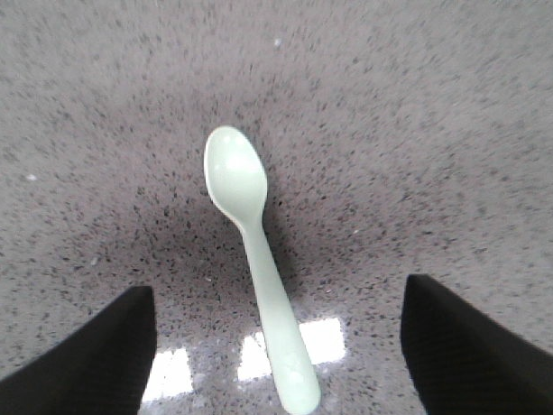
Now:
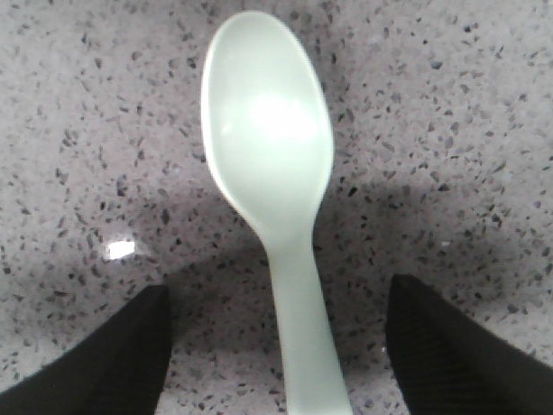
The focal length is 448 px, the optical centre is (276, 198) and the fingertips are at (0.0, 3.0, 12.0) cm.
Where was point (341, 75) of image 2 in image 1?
[267, 150]
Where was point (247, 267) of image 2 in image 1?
[232, 246]
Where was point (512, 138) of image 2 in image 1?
[352, 171]
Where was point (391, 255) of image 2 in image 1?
[304, 233]
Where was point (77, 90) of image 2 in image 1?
[144, 168]
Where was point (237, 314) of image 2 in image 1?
[229, 272]
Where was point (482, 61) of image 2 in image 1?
[330, 139]
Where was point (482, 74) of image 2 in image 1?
[331, 144]
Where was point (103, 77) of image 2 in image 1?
[156, 161]
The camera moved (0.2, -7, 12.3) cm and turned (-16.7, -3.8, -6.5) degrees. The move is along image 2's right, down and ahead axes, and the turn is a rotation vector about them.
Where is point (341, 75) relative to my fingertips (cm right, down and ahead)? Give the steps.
Match in image 1: (267, 150)
Lens distortion: small
With the camera's turn undone = (267, 150) rotated by (16.7, 3.8, 6.5) degrees = (311, 11)
Shift in y = 11 − 75 = -64 px
Pixels from centre = 11 − 198 = -187 px
Depth = (focal length × move down − pixels from centre × move ahead) ÷ shift = (448 × (-7) − (-187) × 12.3) ÷ (-64) = (-3136 − (-2300.1)) ÷ (-64) = -835.9 ÷ (-64) = 13.1 cm
Right of the camera = (x − centre x) × depth ÷ focal length = (341 − 276) × 13.1 ÷ 448 = 1.9 cm
Down from the camera = (y − centre y) × depth ÷ focal length = (75 − 198) × 13.1 ÷ 448 = -3.6 cm
Offset = (right, down, depth) − fingertips = (1.9, -3.6, 13.1) − (0.0, 3.0, 12.0) = (1.9, -6.6, 1.1) cm
Between the fingers? no
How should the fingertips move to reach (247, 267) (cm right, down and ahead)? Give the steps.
Match in image 1: (232, 246)
Lens distortion: small
With the camera's turn undone = (232, 246) rotated by (16.7, 3.8, 6.5) degrees = (264, 111)
Shift in y = 111 − 267 = -156 px
Pixels from centre = 111 − 198 = -87 px
Depth = (focal length × move down − pixels from centre × move ahead) ÷ shift = (448 × (-7) − (-87) × 12.3) ÷ (-156) = (-3136 − (-1070.1)) ÷ (-156) = -2065.9 ÷ (-156) = 13.2 cm
Right of the camera = (x − centre x) × depth ÷ focal length = (247 − 276) × 13.2 ÷ 448 = -0.9 cm
Down from the camera = (y − centre y) × depth ÷ focal length = (267 − 198) × 13.2 ÷ 448 = 2.0 cm
Offset = (right, down, depth) − fingertips = (-0.9, 2.0, 13.2) − (0.0, 3.0, 12.0) = (-0.9, -1.0, 1.2) cm
Between the fingers? no
